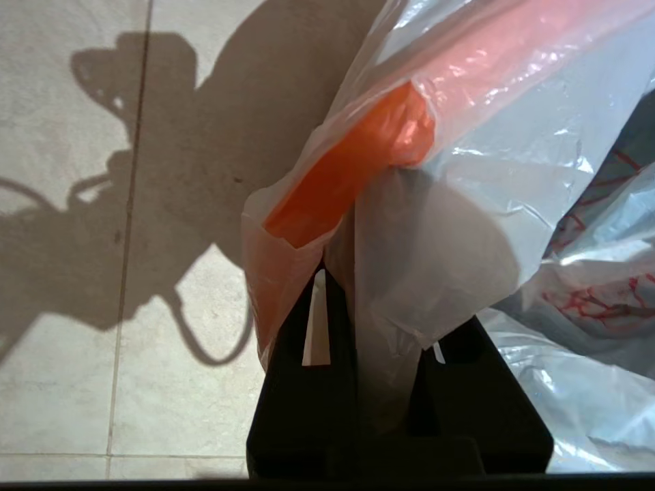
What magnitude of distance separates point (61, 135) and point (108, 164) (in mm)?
36

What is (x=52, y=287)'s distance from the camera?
33.0cm

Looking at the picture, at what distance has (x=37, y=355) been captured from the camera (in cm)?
33.8

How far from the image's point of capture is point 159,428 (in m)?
0.376

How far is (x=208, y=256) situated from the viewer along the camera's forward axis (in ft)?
1.171

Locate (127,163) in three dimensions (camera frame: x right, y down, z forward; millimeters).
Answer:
(-148, -61, 328)

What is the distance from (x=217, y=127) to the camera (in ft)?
1.117

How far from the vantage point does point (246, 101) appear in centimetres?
34.2

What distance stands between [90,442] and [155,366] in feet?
0.277

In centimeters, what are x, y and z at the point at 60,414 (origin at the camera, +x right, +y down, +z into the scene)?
(-21.6, 13.7, 35.2)

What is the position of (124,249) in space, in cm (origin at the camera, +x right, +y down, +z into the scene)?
(-15.6, 0.3, 33.9)

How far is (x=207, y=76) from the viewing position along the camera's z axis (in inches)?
13.06

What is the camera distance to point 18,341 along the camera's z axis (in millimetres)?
332

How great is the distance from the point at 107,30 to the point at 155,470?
356 mm

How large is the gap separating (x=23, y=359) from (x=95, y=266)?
0.300ft

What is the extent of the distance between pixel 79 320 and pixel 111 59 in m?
0.196

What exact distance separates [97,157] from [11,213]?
7.2cm

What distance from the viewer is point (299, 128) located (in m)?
0.357
